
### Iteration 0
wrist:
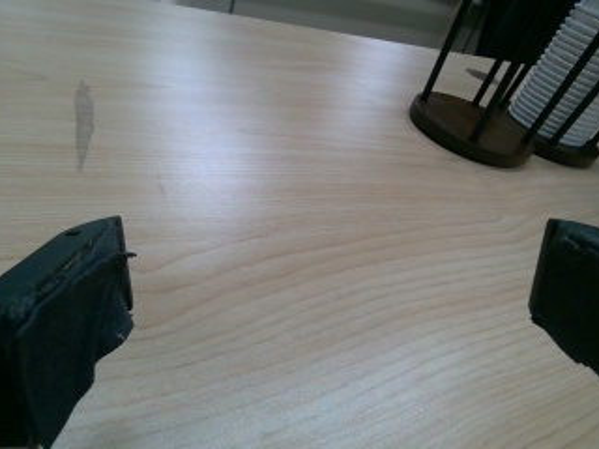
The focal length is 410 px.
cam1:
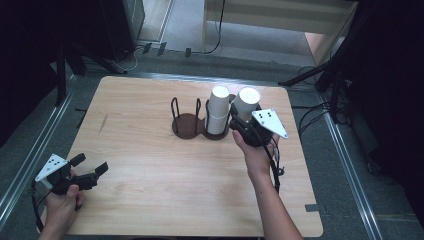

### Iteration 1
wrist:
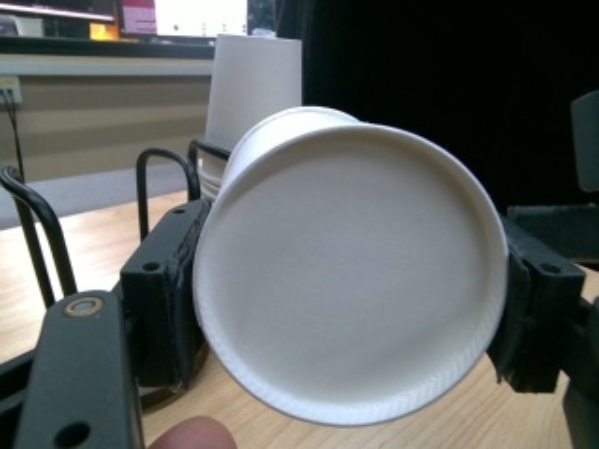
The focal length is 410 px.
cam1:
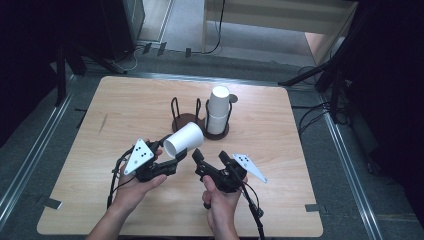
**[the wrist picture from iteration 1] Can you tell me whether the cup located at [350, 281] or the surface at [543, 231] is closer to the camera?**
cup located at [350, 281]

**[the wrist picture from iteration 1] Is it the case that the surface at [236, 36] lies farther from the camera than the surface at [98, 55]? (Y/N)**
N.

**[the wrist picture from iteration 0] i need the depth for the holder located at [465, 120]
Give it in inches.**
13.7

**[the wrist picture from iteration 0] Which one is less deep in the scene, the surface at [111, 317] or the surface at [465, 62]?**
surface at [111, 317]

